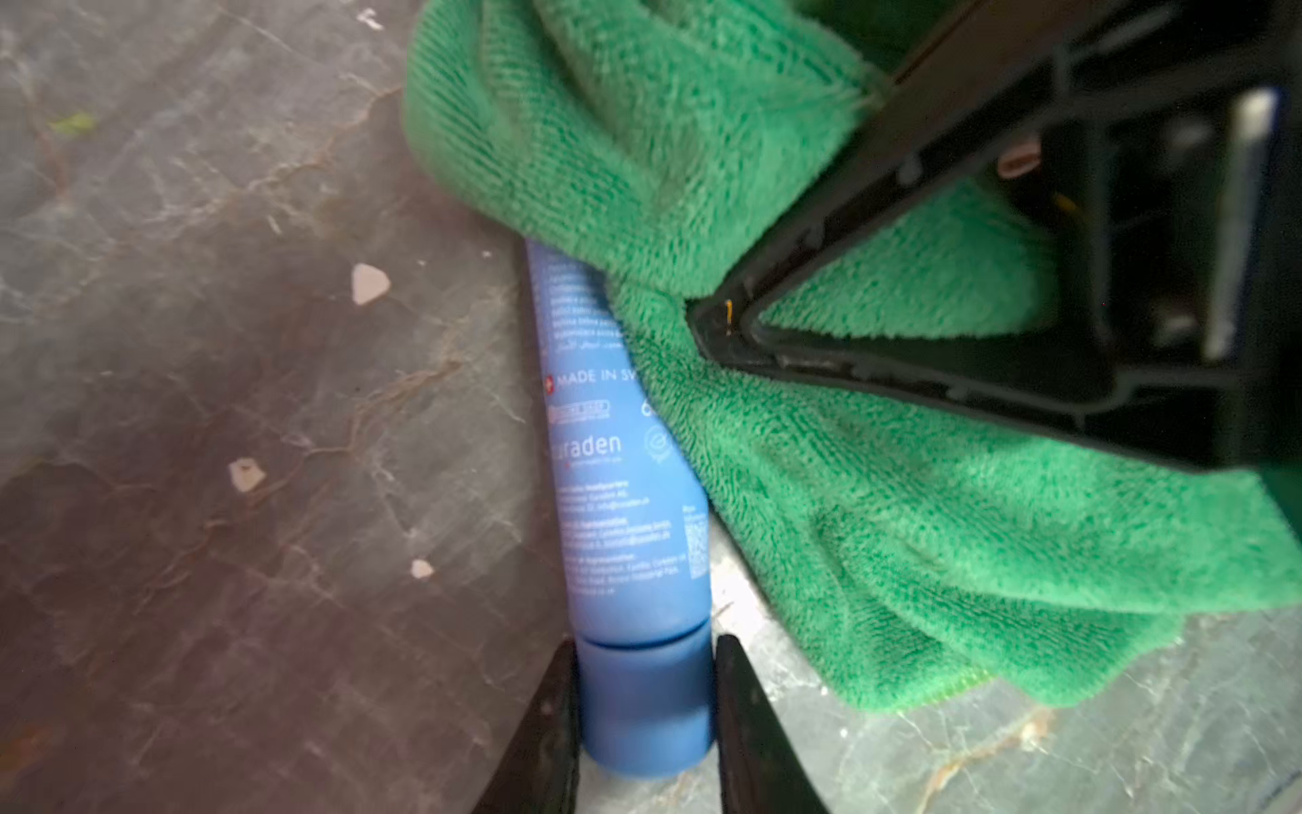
The small blue plastic toothpaste tube at (619,494) measures 1 inch across.
The bunched-up green microfibre cloth at (880,507) is at a depth of 4 inches.
The depth of the small blue plastic toothpaste tube at (619,494) is 3 inches.
